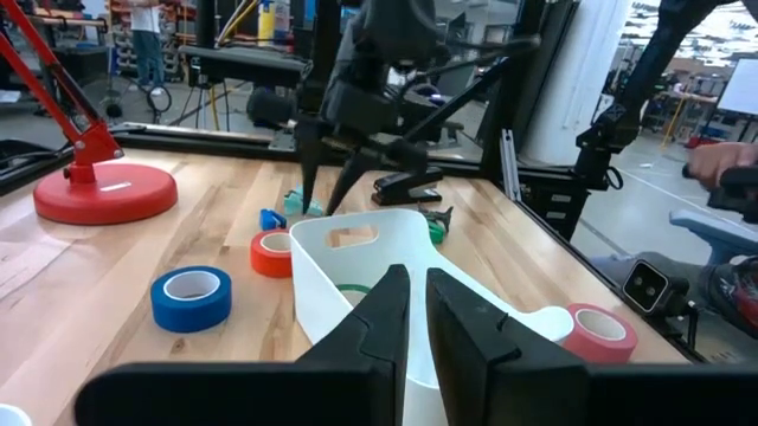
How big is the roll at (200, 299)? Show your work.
Physical size ≈ 6.2 cm
Edge pixels: (151, 299), (230, 299)
Size in pixels = 230 - 151 = 79 px
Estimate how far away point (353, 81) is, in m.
0.342
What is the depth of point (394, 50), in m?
0.316
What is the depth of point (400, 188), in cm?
62.5
